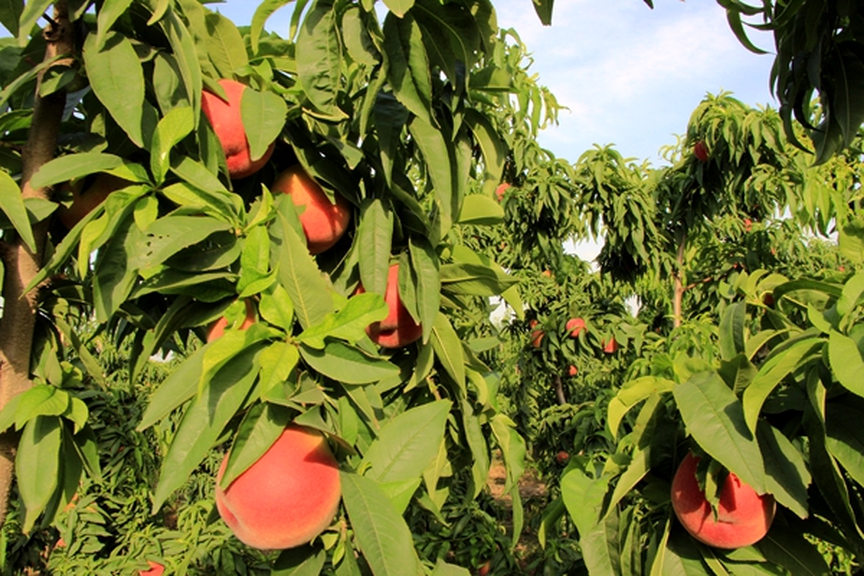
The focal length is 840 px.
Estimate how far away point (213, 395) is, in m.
0.510
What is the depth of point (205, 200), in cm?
55.9
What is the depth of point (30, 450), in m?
0.573
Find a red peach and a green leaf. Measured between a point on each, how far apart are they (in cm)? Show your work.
Red peach: pixel (282, 493), depth ≈ 54.2 cm
Green leaf: pixel (206, 422), depth ≈ 51.4 cm
Difference in the image plane ≈ 6.5 cm
Depth difference = 54.2 - 51.4 = 2.8 cm
Total distance = √(difference in the image plane² + depth difference²) = √(6.5² + 2.8²) = 7.1 cm
